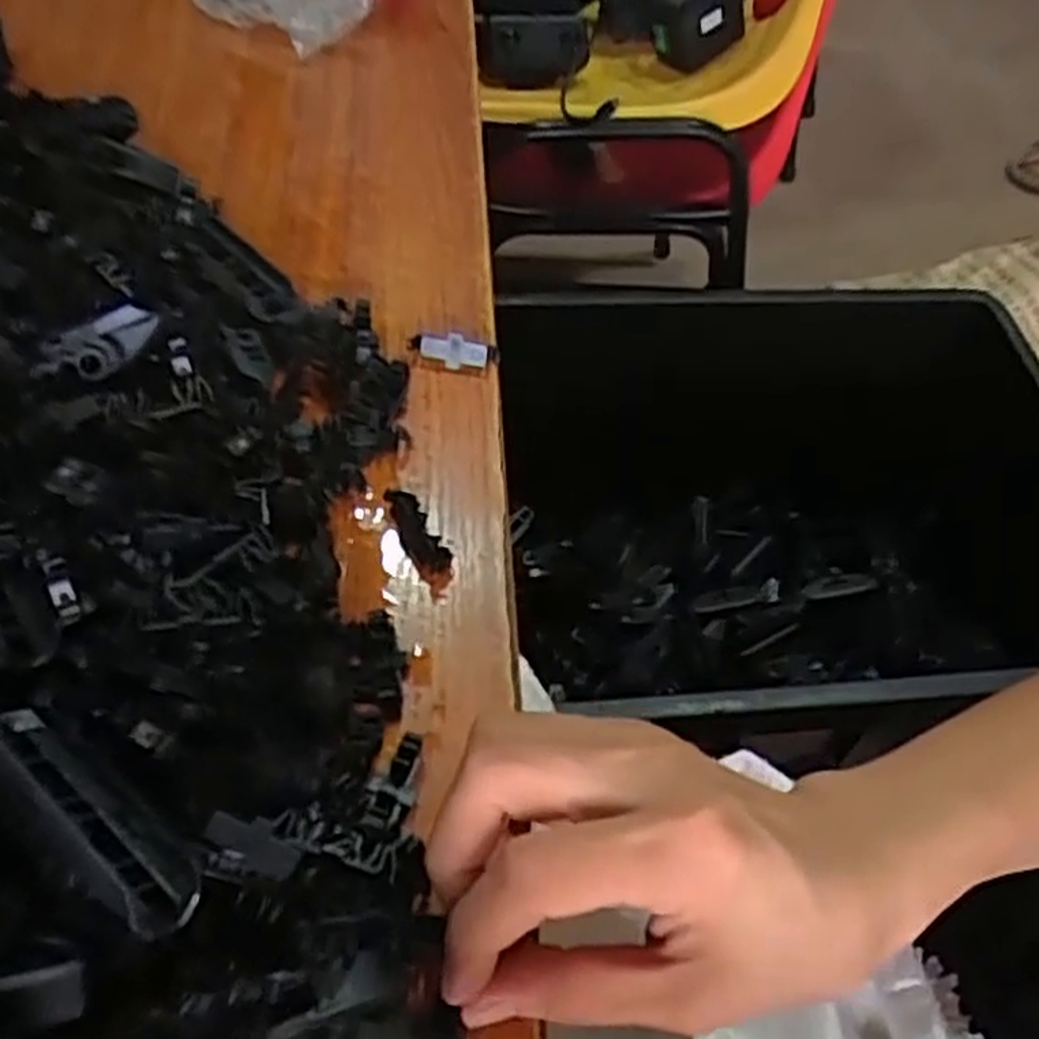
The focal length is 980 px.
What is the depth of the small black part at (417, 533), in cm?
33.0
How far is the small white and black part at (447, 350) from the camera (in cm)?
38.4
